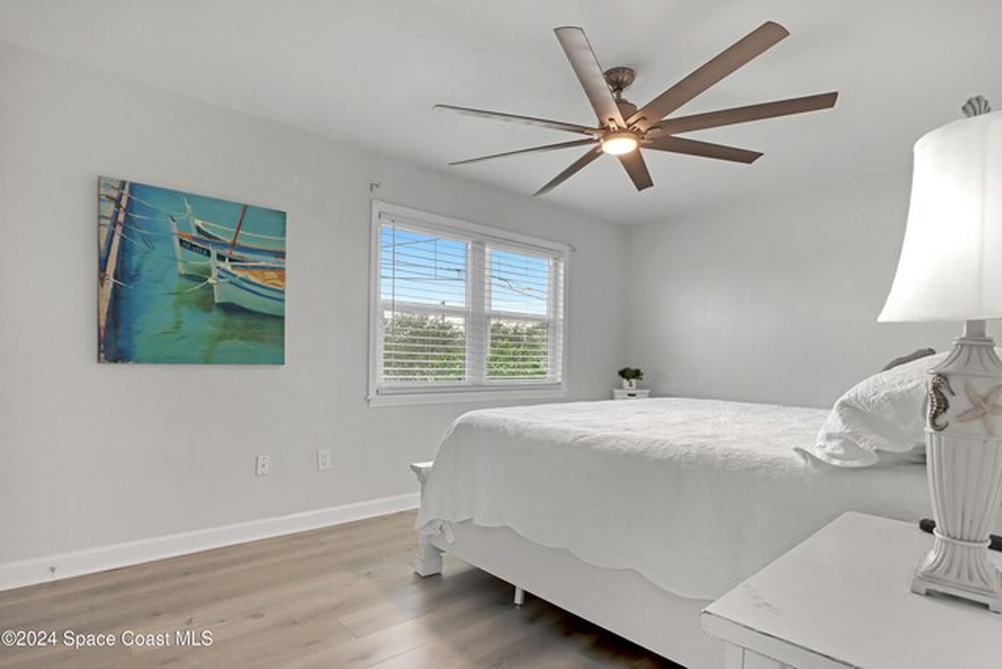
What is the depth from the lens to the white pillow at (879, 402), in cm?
126.8
